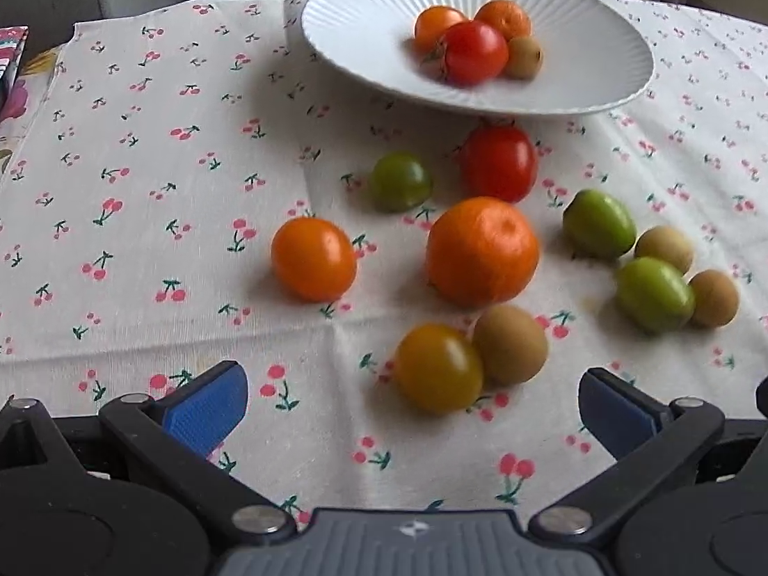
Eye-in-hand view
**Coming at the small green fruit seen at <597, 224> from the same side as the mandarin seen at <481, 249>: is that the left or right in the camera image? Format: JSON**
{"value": "left"}

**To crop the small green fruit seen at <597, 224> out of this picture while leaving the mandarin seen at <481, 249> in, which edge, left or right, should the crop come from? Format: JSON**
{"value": "right"}

